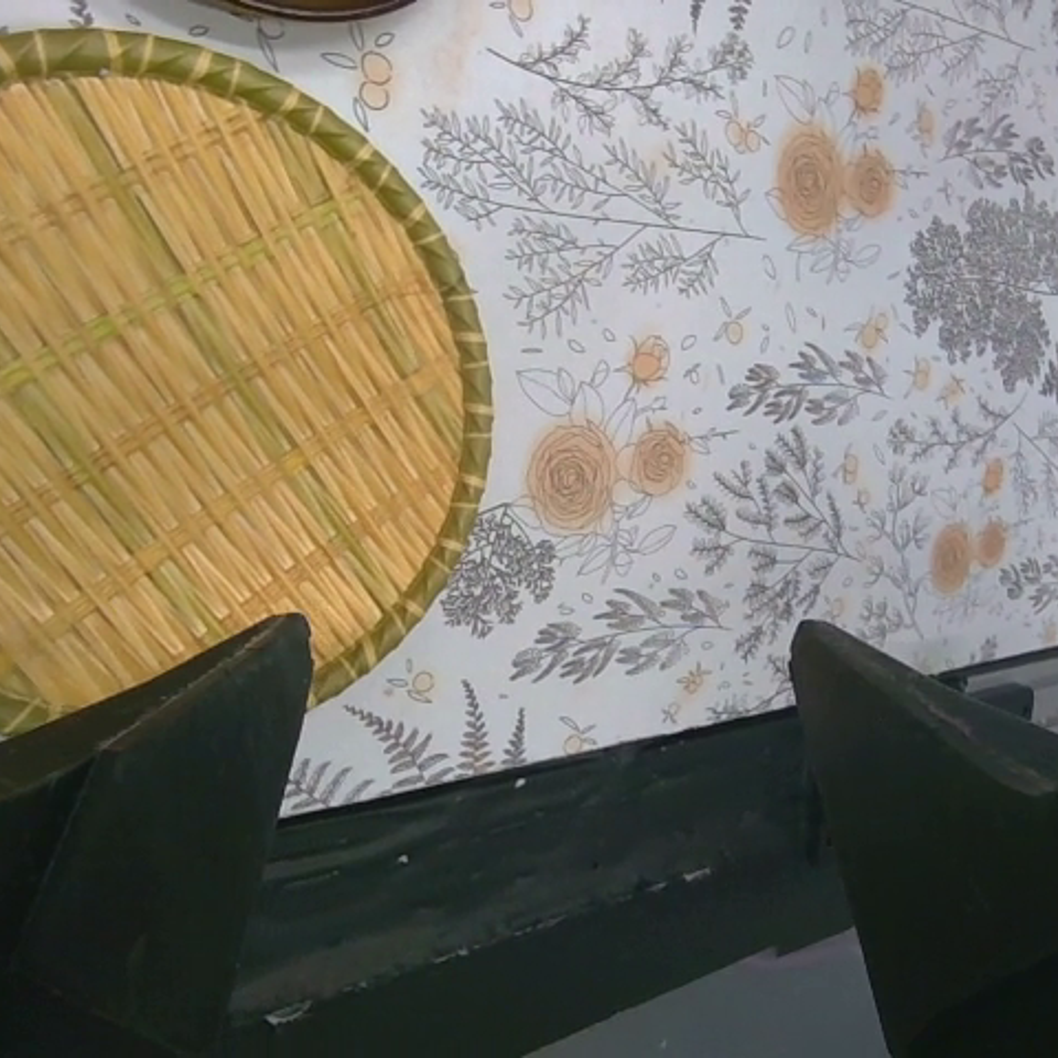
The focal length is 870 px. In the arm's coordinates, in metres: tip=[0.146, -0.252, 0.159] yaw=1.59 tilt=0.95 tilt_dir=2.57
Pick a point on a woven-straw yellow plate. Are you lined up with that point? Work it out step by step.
Woven-straw yellow plate: at (181, 386)
Going straight down, the gripper lands at: (285, 553)
Offset right in the image ≈ -0.025 m
Offset up in the image ≈ 0.046 m
Image right, in the arm's axes = (cos(yaw), sin(yaw)) = (cos(1.59), sin(1.59)) = (-0.019, 1.000)
Image up, in the arm's axes = (-sin(yaw), cos(yaw)) = (-1.000, -0.019)
Move = offset right · image right + offset up · image up = -0.025 · (-0.019, 1.000) + 0.046 · (-1.000, -0.019) = (-0.046, -0.026) m
Target = tip + move = (0.146, -0.252) + (-0.046, -0.026) = (0.100, -0.278) m
Length of the move = √((-0.046)² + (-0.026)²) = 0.053 m
Lined up (within 0.02 m)? 0.053 ≥ 0.02, so no
